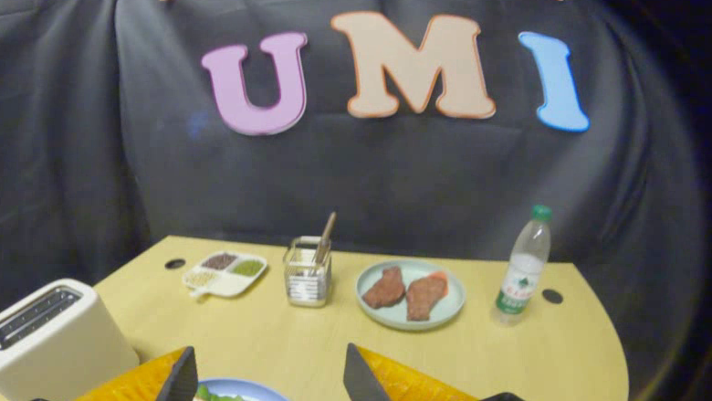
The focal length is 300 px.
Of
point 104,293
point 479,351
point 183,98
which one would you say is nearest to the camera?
point 479,351

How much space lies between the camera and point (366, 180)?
709 mm

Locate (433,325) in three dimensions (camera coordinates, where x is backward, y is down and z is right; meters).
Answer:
(-0.429, 0.217, 0.134)

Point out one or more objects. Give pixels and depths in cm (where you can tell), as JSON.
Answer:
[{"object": "clear square holder", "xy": [308, 270]}, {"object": "light wooden table", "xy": [504, 355], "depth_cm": 37.4}, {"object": "white toaster", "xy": [52, 343], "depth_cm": 15.0}, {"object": "upright plastic bottle", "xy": [524, 267], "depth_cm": 39.5}, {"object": "pale green plate", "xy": [409, 294], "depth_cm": 51.4}, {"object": "small white divided dish", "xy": [227, 272], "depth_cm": 56.6}]

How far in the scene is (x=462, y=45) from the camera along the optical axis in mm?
553

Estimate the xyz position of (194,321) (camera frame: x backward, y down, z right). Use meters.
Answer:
(-0.420, 0.238, -0.270)

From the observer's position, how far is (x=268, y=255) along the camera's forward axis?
684 millimetres

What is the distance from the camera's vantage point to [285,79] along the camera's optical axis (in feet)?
2.079

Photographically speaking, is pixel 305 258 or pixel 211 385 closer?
pixel 211 385

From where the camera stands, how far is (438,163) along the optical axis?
0.669 metres

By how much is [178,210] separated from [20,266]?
0.529m

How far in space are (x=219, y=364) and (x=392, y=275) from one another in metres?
0.373

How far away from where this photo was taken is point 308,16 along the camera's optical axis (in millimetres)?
567

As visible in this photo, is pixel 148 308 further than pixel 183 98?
No

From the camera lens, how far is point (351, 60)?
1.977 feet

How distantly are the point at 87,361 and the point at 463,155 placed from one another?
2.604 ft

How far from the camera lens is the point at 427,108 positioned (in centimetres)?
62.5

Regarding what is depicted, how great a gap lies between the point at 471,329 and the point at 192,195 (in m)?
0.800
